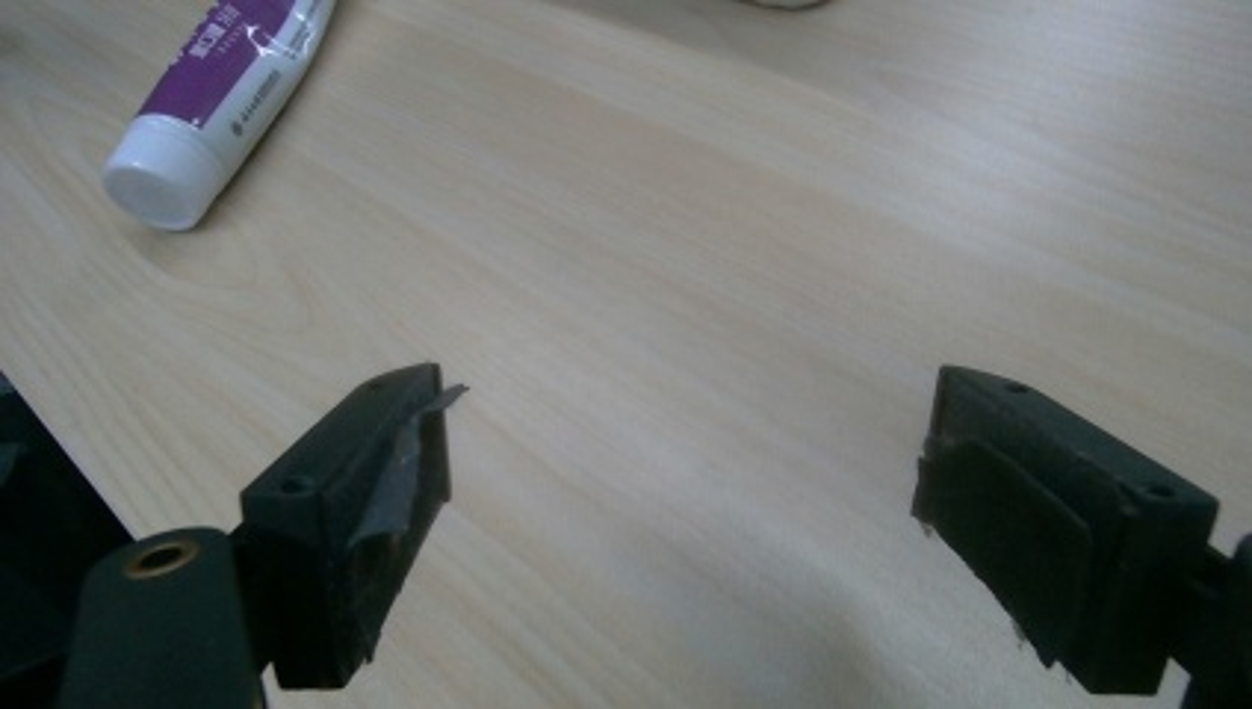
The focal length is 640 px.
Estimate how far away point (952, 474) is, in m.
0.091
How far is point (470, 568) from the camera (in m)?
0.142
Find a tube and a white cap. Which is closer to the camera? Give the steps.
Tube: pixel (231, 78), depth ≈ 22.0 cm
White cap: pixel (166, 175), depth ≈ 19.3 cm
Comparison: 19.3 < 22.0
Answer: white cap
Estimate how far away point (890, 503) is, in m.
0.142
